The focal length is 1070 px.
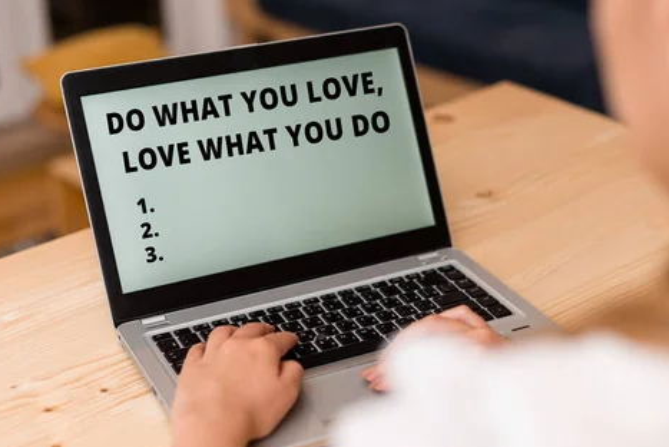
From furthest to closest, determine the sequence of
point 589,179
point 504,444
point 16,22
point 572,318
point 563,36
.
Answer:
point 16,22
point 563,36
point 589,179
point 572,318
point 504,444

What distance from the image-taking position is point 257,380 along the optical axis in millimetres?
871

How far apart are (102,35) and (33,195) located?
1.56ft

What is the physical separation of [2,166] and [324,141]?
6.94 feet

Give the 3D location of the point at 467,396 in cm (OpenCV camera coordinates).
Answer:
(6, 8, 49)

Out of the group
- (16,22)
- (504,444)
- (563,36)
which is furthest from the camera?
(16,22)

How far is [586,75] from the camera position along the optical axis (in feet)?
8.06

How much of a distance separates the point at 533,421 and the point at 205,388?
43 cm

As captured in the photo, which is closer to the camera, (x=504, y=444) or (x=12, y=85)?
(x=504, y=444)

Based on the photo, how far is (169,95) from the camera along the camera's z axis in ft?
3.52

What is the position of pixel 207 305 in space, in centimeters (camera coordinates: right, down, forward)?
(-13, 8, 105)

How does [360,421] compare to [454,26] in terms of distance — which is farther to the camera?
[454,26]

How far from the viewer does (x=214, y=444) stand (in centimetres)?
79

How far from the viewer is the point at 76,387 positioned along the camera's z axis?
94 centimetres

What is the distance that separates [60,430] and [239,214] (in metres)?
0.30

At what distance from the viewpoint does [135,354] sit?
38.0 inches

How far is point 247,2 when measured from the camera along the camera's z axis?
3.28 metres

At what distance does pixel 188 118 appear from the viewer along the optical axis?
1078mm

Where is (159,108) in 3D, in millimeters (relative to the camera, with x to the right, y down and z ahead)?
(-174, -115, 1067)

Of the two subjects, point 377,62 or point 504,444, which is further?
point 377,62

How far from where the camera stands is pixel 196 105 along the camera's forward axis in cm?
108

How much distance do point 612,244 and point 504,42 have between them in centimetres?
153

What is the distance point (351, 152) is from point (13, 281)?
0.38m
